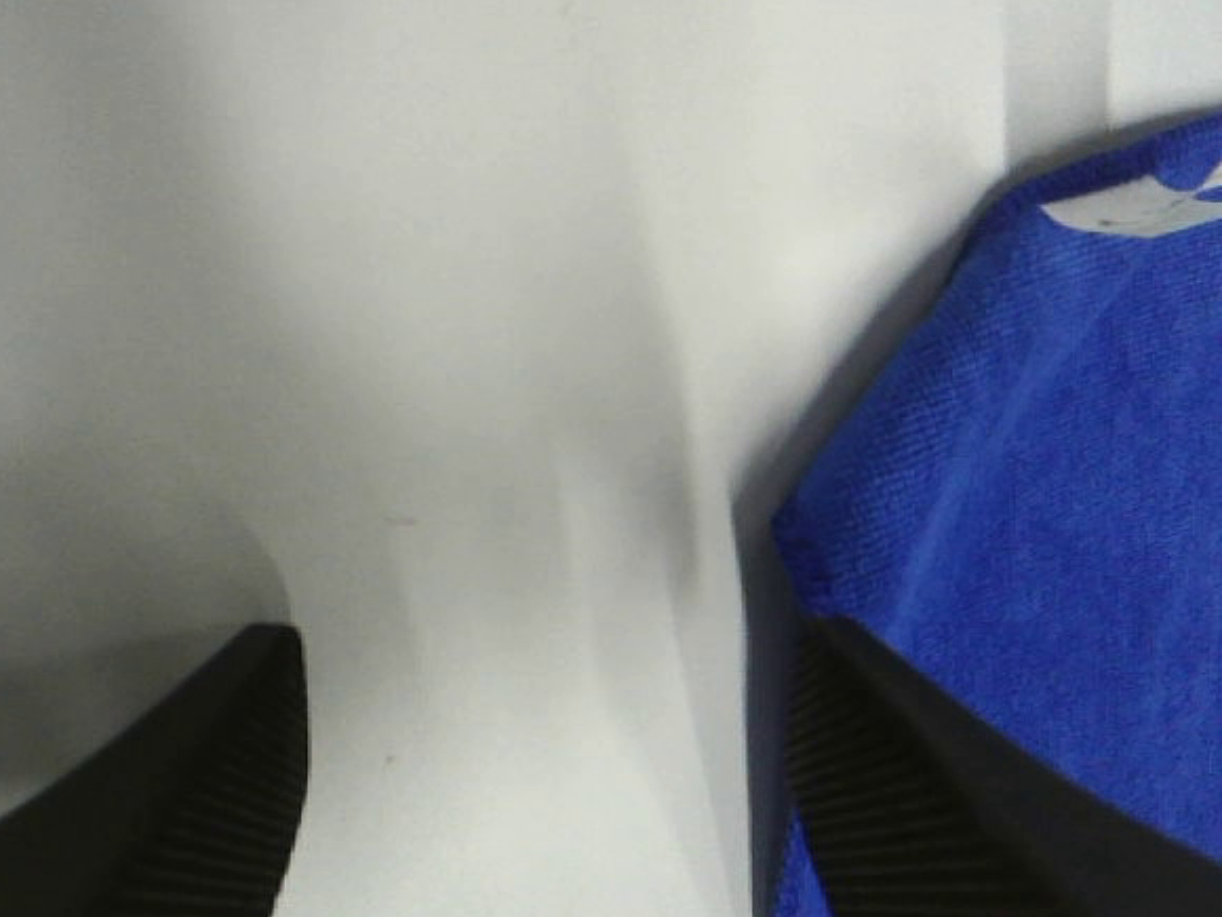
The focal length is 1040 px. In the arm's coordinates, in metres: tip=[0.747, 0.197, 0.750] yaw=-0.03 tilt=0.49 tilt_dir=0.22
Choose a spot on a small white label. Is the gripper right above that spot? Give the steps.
Small white label: pixel (1140, 207)
Going straight down, the gripper lands at: (477, 636)
Offset right in the image ≈ 0.105 m
Offset up in the image ≈ 0.055 m
Image right, in the arm's axes = (cos(yaw), sin(yaw)) = (cos(-0.03), sin(-0.03)) = (1.000, -0.030)
Image up, in the arm's axes = (-sin(yaw), cos(yaw)) = (0.030, 1.000)
Move = offset right × image right + offset up × image up = 0.105 × (1.000, -0.030) + 0.055 × (0.030, 1.000) = (0.107, 0.052) m
Target = tip + move = (0.747, 0.197) + (0.107, 0.052) = (0.854, 0.249) m
Length of the move = √(0.107² + 0.052²) = 0.119 m
Lined up (within 0.02 m)? 0.119 ≥ 0.02, so no
